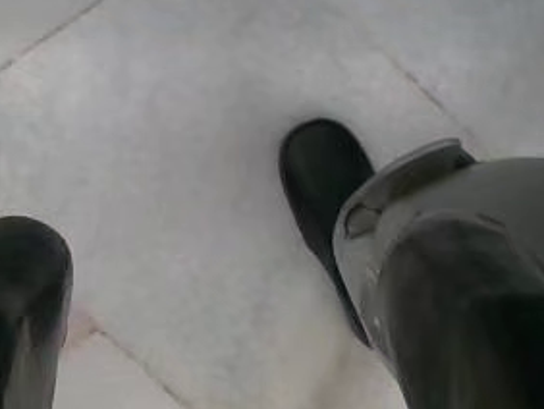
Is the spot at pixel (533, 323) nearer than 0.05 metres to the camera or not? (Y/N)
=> N.
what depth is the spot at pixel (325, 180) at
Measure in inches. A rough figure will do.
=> 23 inches.
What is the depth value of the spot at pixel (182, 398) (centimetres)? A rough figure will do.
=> 64 centimetres.
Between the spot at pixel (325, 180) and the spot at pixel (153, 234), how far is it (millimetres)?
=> 144 millimetres.
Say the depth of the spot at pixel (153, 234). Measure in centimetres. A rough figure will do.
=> 62 centimetres.
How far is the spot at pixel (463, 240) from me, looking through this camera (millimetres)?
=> 93 millimetres.
